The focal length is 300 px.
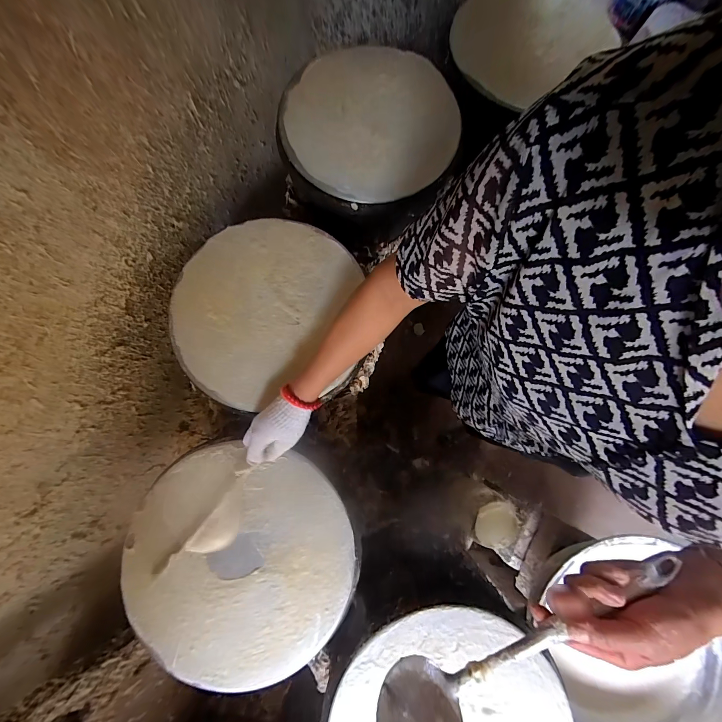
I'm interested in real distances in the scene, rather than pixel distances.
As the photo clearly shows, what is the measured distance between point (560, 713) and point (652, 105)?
0.742 meters

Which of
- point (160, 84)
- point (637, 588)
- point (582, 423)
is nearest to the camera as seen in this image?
point (582, 423)

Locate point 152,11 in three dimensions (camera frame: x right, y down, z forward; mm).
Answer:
(-356, -596, 520)

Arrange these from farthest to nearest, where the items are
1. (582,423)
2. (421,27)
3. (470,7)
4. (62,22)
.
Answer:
(421,27), (470,7), (62,22), (582,423)

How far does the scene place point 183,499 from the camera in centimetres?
50.2

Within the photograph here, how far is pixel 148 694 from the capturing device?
0.722 metres

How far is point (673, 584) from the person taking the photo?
28.5 centimetres

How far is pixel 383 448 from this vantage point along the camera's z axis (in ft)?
4.604

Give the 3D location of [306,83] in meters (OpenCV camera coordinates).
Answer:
(-0.117, -0.598, 0.657)

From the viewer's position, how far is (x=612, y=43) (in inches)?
29.07

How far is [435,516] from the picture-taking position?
88.0cm

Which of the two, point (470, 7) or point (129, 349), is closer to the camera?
point (129, 349)

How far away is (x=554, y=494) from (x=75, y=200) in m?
1.846

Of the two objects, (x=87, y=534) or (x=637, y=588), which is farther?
(x=87, y=534)

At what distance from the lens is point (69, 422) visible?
522 millimetres

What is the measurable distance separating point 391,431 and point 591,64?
129.2 centimetres

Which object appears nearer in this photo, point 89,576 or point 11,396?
point 11,396

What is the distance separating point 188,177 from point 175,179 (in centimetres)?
4.5

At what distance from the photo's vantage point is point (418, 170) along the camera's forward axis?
2.204 ft

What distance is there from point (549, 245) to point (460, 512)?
2.918ft

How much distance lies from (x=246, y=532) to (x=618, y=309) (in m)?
0.553

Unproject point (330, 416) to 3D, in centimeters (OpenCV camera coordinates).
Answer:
(-7.1, 13.0, 70.8)

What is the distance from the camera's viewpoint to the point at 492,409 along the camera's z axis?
0.486 m
